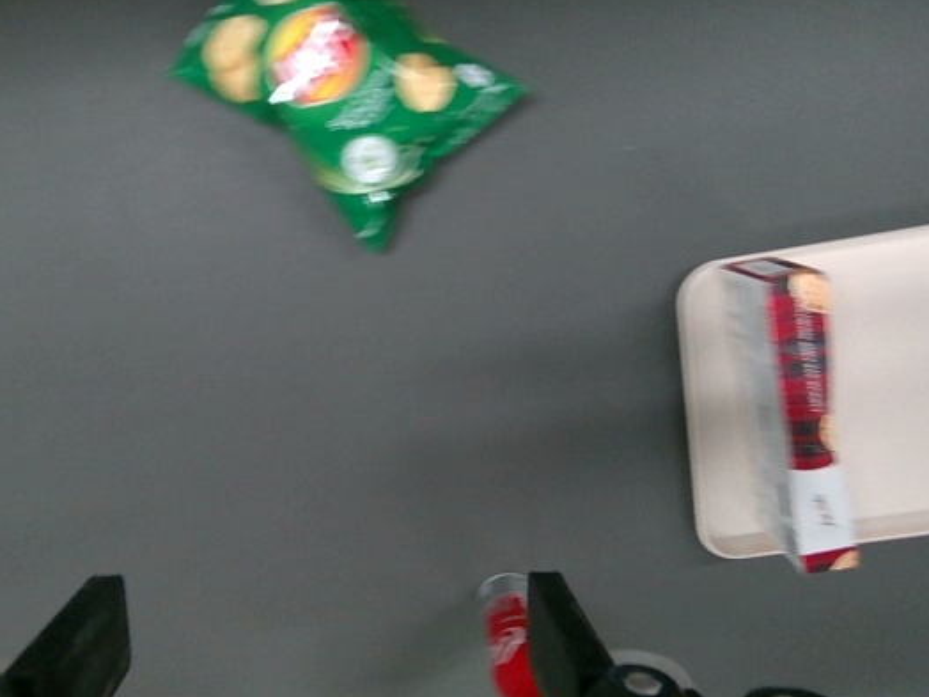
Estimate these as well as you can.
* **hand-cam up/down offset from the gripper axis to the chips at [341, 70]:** 7.7 inches up
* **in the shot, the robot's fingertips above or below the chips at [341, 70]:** below
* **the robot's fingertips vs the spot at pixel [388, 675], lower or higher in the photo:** higher
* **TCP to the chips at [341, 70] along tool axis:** 13.9 inches
